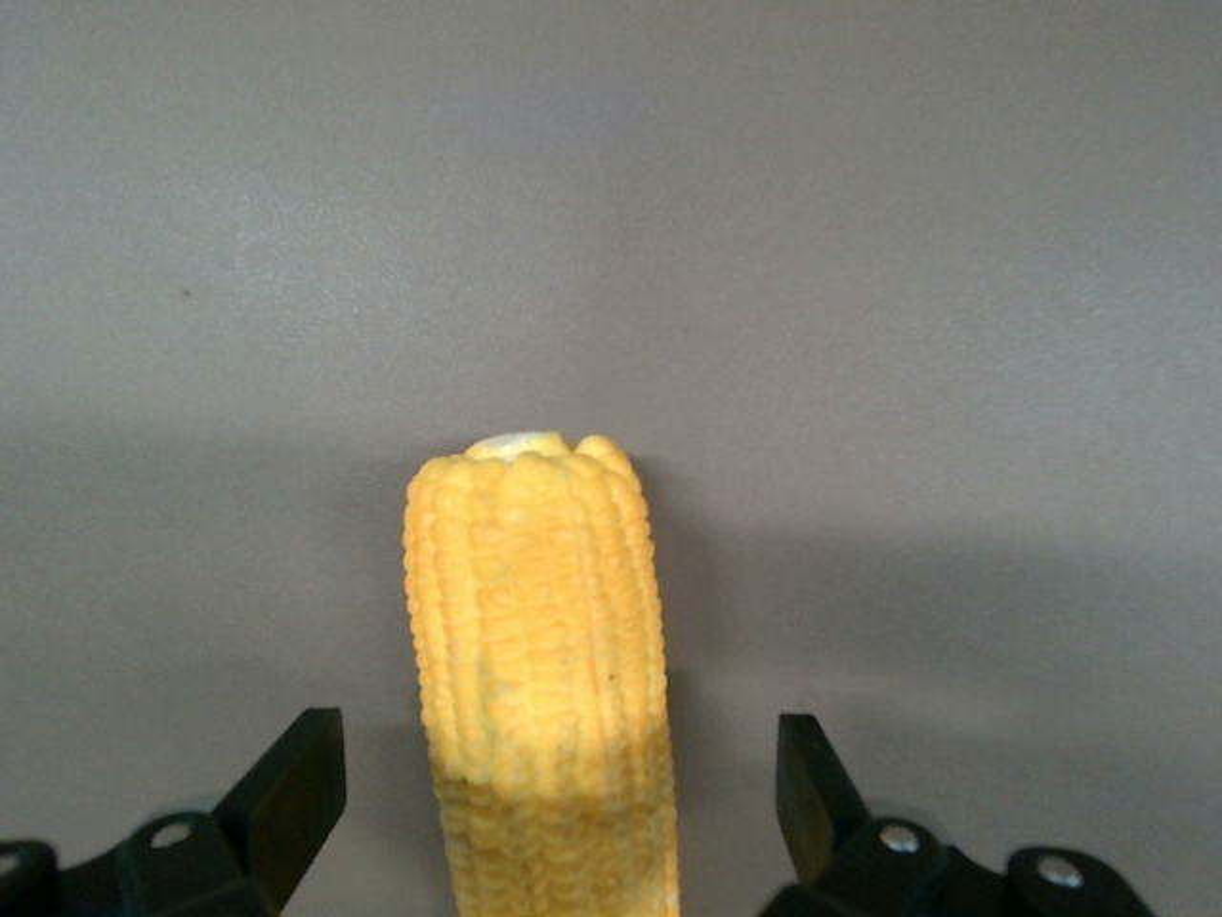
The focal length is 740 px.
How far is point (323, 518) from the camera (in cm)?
18.2
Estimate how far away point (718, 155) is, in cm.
17.4
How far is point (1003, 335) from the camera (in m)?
0.17
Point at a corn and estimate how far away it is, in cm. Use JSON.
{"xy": [527, 549], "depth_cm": 13.5}
